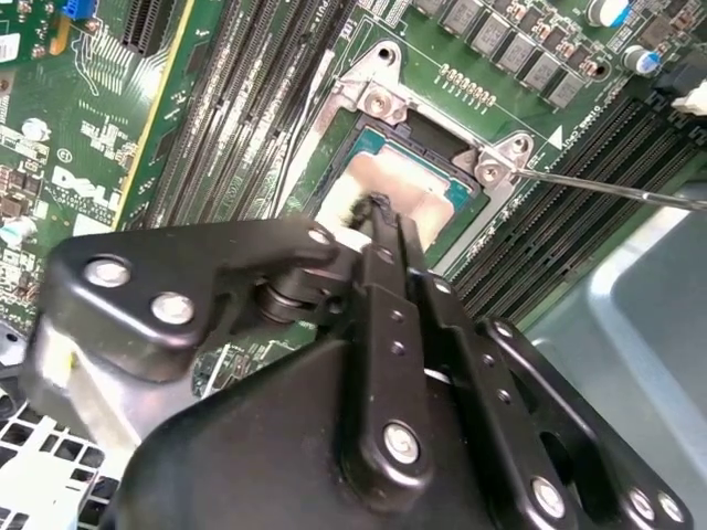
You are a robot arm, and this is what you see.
the point at x=593, y=97 vs the point at x=154, y=127 farther - the point at x=593, y=97
nearer of the point at x=587, y=436 and the point at x=101, y=319 - the point at x=101, y=319
the point at x=140, y=122 range from camera - 15.1 cm
